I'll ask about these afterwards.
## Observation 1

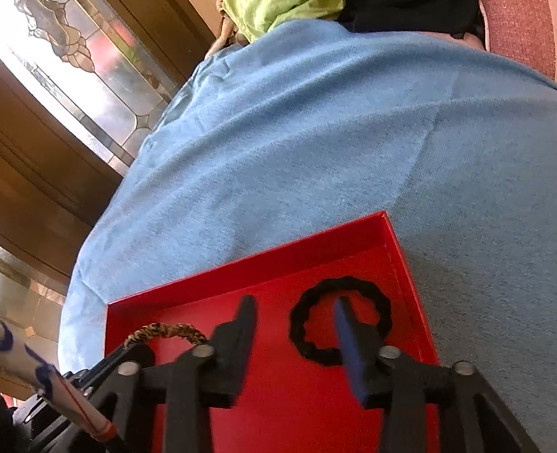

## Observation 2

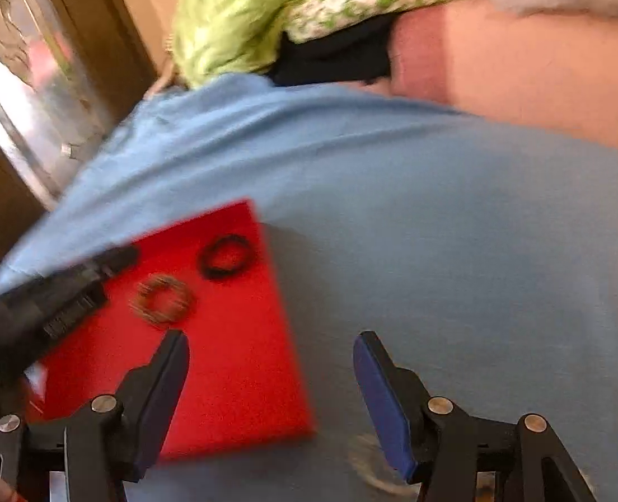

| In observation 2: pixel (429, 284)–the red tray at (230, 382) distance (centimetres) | 17.9 |
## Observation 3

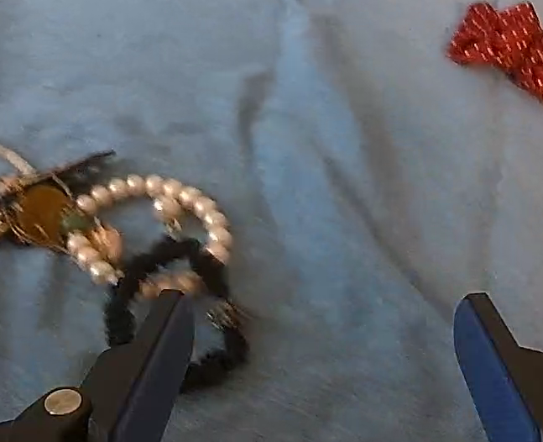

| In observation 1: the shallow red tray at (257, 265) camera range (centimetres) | 15.7 |
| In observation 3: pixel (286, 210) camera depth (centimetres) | 23.1 |
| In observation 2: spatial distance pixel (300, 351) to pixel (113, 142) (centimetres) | 62.9 |
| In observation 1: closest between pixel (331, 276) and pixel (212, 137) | pixel (331, 276) |
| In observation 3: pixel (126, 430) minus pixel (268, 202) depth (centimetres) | -15.9 |
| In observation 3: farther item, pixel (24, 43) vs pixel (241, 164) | pixel (24, 43) |
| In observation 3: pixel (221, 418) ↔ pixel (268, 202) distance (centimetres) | 10.2 |
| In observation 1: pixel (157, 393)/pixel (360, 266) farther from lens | pixel (360, 266) |
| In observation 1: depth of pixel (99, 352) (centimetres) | 21.7 |
